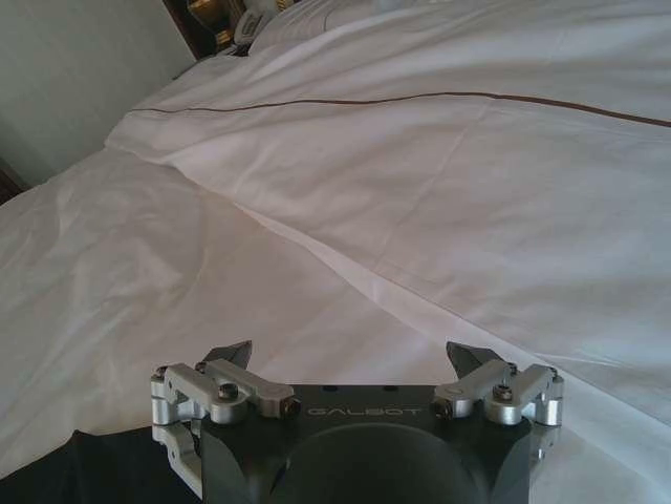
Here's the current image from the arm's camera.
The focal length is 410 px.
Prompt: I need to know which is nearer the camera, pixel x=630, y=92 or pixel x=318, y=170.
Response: Looks like pixel x=630, y=92.

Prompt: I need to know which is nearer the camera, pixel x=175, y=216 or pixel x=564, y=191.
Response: Looks like pixel x=564, y=191.

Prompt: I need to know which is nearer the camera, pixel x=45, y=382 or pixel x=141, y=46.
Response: Looks like pixel x=45, y=382.

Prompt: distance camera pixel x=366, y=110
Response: Pixel x=366, y=110 sits about 42.9 cm away.

